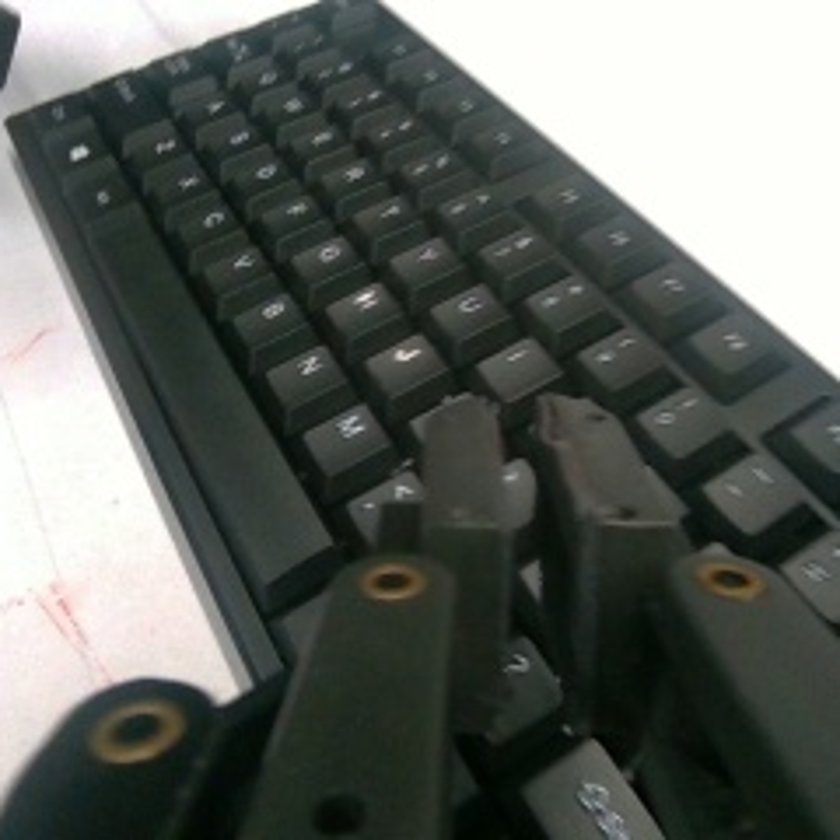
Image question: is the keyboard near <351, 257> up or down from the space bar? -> Up.
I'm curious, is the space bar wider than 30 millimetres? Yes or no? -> No.
